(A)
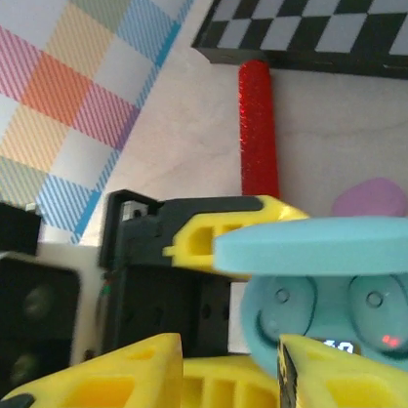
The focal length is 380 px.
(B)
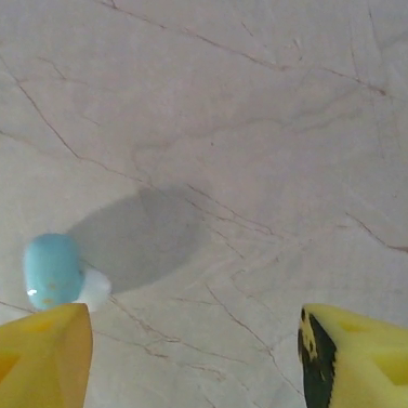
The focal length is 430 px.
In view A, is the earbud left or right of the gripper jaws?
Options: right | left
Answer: right
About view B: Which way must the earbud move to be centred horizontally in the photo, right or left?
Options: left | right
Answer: right
